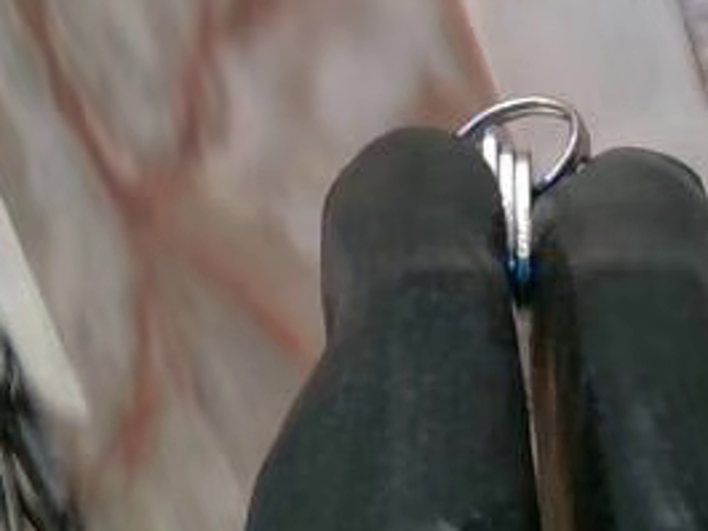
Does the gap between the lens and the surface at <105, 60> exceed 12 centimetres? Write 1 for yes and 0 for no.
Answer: 1
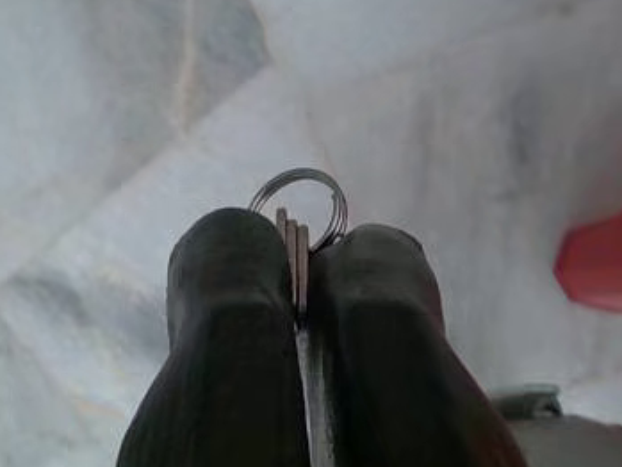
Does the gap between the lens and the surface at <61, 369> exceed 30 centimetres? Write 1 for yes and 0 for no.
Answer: 1
